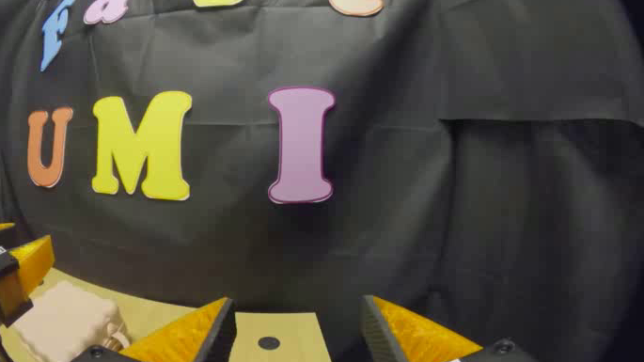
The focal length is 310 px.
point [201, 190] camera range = 28.1 inches
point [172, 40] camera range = 27.0 inches
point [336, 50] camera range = 29.2 inches
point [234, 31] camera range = 27.9 inches
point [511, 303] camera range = 23.6 inches
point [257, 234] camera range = 29.8 inches
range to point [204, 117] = 27.7 inches
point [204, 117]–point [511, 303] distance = 38.6 inches
